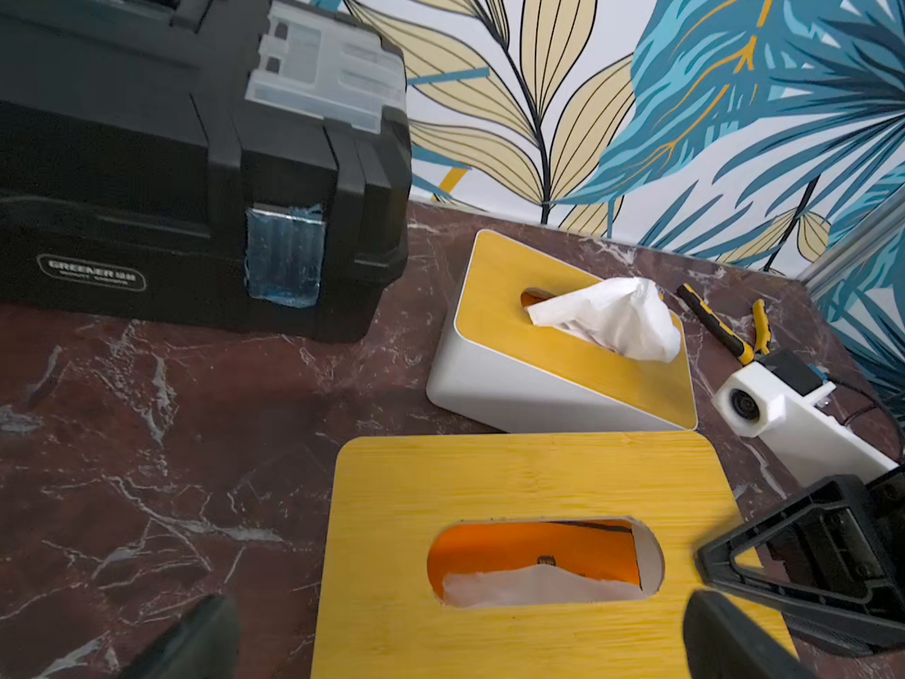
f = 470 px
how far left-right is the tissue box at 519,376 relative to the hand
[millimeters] Centering the tool tip on the tissue box at 519,376 calls for a sideways translation of 45 mm right.
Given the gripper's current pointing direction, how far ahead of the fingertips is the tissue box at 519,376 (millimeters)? For the fingertips to be even with the tissue box at 519,376, the arm must advance 247 mm.
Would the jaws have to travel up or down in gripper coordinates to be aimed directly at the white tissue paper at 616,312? For pointing at the white tissue paper at 616,312, the required vertical shift in the end effector's frame is down.
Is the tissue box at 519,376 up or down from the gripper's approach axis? In the gripper's own frame, the vertical direction toward the tissue box at 519,376 is down.
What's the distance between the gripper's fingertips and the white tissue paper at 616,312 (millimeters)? Measured at the fingertips, my distance to the white tissue paper at 616,312 is 298 mm.
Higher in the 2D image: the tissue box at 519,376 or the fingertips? The tissue box at 519,376 is higher in the 2D image.
